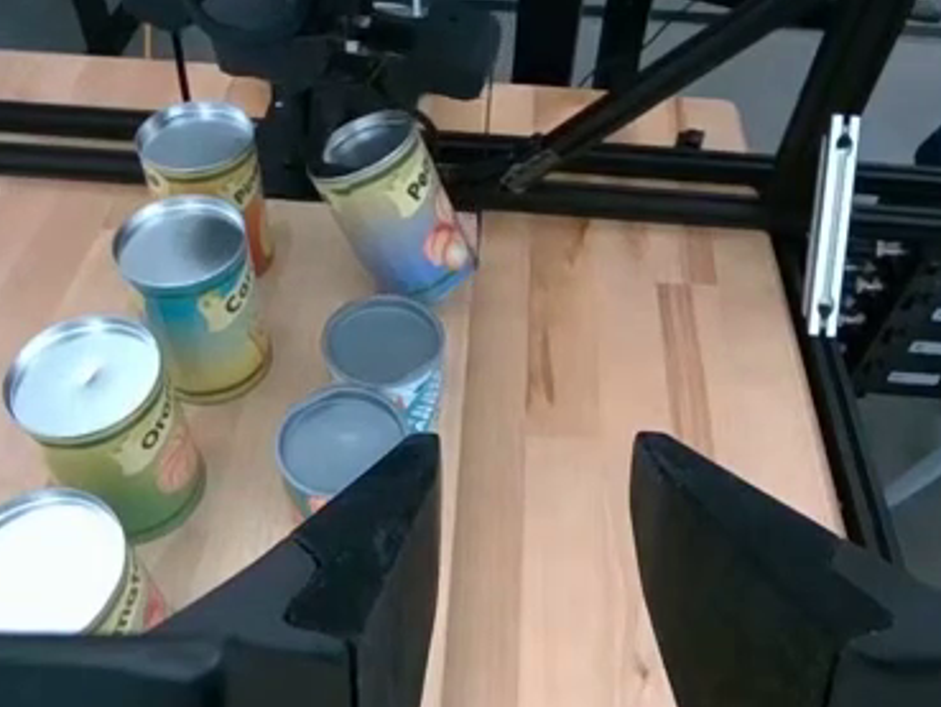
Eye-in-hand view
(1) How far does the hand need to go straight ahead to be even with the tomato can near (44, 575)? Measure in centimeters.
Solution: 15.4 cm.
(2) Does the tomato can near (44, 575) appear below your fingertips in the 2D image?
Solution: Yes.
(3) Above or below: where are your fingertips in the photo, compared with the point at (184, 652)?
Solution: Above.
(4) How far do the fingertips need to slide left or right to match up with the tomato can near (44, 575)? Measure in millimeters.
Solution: Left by 162 mm.
